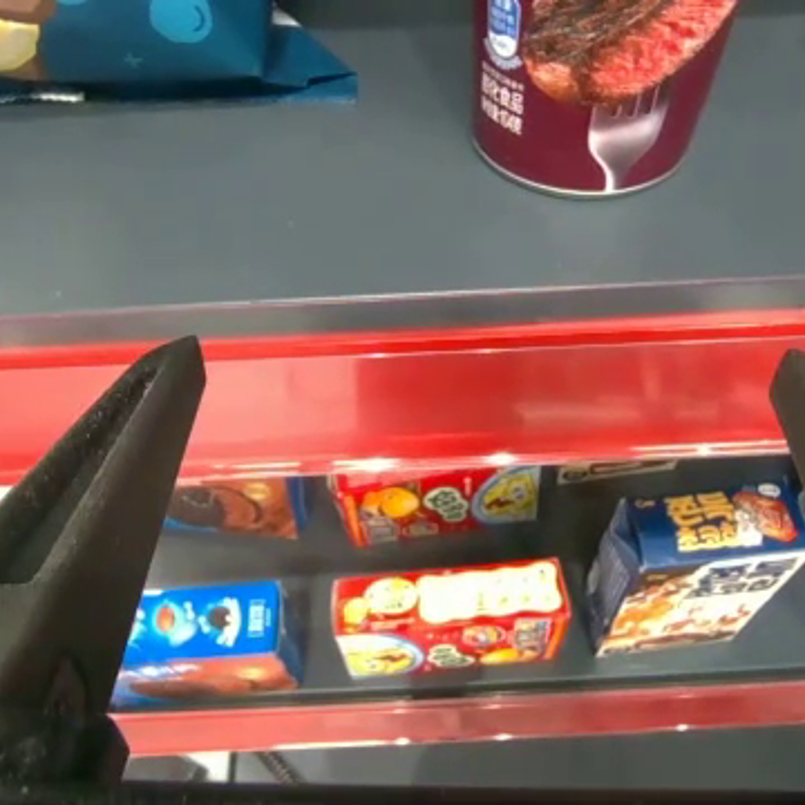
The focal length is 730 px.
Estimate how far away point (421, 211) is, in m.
0.209
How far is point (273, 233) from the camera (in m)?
0.206
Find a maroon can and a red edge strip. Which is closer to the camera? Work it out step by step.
Maroon can: at (595, 65), depth ≈ 18.0 cm
Red edge strip: at (745, 705), depth ≈ 50.1 cm
Comparison: 18.0 < 50.1
Closer: maroon can
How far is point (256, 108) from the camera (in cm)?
23.8
